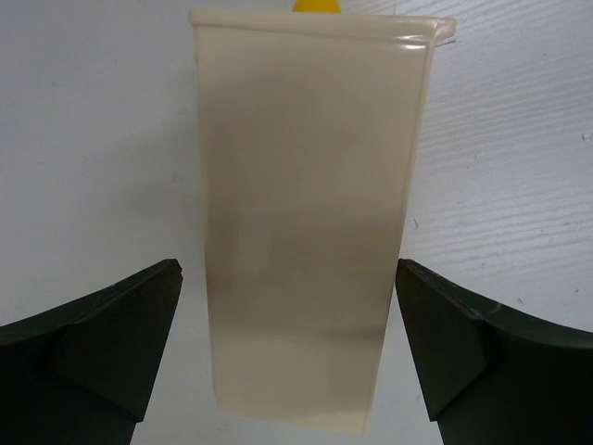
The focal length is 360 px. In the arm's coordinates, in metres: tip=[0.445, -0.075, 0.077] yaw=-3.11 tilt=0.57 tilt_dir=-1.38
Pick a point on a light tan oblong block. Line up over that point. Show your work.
Light tan oblong block: at (311, 97)
Where the gripper would land: (284, 267)
Gap right in the picture ≈ 0.011 m
Gap up in the picture ≈ 0.066 m
Picture right, in the arm's axes = (cos(yaw), sin(yaw)) = (cos(-3.11), sin(-3.11)) = (-1.000, -0.032)
Picture up, in the arm's axes = (-sin(yaw), cos(yaw)) = (0.032, -1.000)
Move = gap right · picture right + gap up · picture up = 0.011 · (-1.000, -0.032) + 0.066 · (0.032, -1.000) = (-0.009, -0.066) m
Goal = tip + move = (0.445, -0.075) + (-0.009, -0.066) = (0.436, -0.141) m
Length of the move = √((-0.009)² + (-0.066)²) = 0.067 m
Lined up to begin with (within 0.02 m)? 0.067 ≥ 0.02, so no
